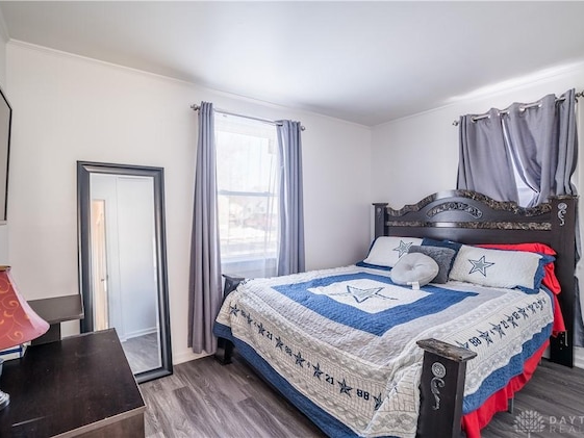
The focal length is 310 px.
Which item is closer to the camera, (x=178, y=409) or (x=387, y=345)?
(x=387, y=345)

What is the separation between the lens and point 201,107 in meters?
2.63

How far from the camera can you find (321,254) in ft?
11.9

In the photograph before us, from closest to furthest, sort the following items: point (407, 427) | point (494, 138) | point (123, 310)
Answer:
point (407, 427), point (123, 310), point (494, 138)

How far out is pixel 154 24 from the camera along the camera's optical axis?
1.86 m

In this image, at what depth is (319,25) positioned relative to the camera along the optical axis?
6.06 feet

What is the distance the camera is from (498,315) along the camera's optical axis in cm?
175

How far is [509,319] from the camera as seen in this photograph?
1.77 meters

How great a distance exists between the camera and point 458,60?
228cm

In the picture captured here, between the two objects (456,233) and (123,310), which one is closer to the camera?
(123,310)

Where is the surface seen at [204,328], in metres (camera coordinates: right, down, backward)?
(-0.75, 0.94, -2.66)

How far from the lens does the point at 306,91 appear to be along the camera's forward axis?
2.85 m

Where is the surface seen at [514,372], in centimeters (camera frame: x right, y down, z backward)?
(124, 86, -170)

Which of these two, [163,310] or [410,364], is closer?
[410,364]

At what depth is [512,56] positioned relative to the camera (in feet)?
7.31

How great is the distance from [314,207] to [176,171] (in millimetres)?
1578

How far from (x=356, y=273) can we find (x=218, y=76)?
215 centimetres

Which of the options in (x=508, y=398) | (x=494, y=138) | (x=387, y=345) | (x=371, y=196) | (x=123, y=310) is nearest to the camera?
(x=387, y=345)

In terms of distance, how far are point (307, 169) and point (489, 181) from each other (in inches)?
71.3

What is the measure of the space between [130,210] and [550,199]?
3.33 meters

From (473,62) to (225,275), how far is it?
8.62ft

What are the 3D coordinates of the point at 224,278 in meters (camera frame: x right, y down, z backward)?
(-0.61, 0.54, -2.79)

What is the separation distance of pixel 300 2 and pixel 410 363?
1880mm
